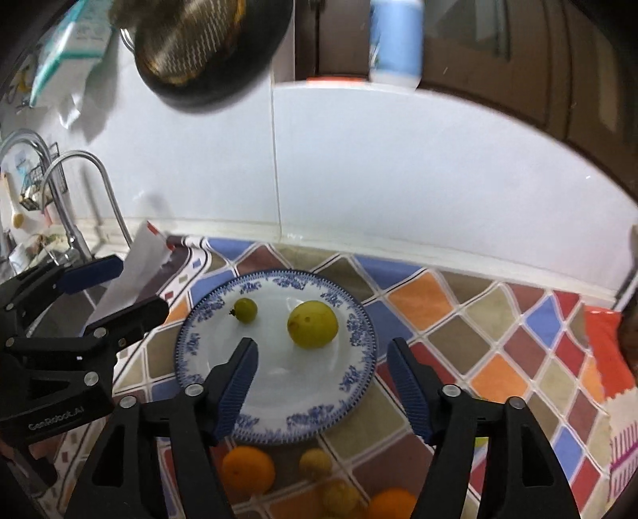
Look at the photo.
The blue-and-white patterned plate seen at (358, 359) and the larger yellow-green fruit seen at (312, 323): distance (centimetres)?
My estimate is 5.9 centimetres.

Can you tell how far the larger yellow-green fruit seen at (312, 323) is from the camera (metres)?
About 0.223 metres from the camera.

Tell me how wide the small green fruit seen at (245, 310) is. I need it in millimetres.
29 millimetres or so.

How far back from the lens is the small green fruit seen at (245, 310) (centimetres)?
Maybe 26.3 centimetres.

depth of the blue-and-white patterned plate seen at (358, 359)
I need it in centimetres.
23.0 centimetres from the camera.

